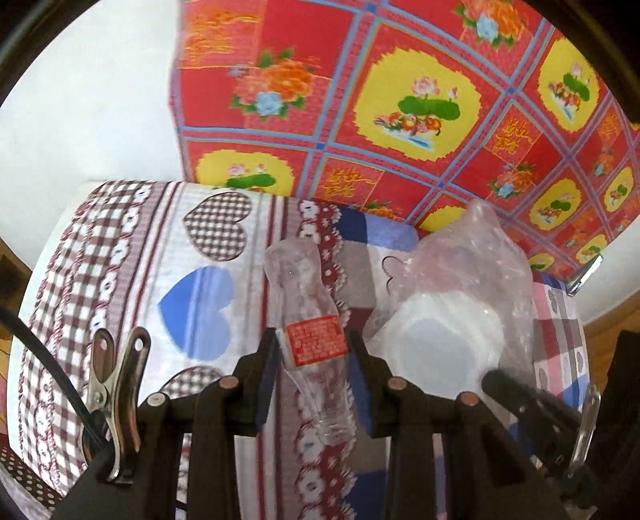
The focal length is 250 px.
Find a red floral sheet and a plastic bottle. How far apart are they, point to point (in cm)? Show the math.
Red floral sheet: pixel (405, 111), depth ≈ 17.2 cm
Plastic bottle: pixel (310, 333), depth ≈ 10.4 cm
Gap in the image plane ≈ 19.1 cm
Depth gap = 17.2 − 10.4 = 6.8 cm
Total distance = √(gap in the image plane² + depth gap²) = √(19.1² + 6.8²) = 20.3 cm
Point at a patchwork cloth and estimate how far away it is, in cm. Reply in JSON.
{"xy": [127, 264], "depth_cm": 19.5}
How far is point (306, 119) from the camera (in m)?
0.190
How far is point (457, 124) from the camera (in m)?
0.170
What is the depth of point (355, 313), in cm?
22.9
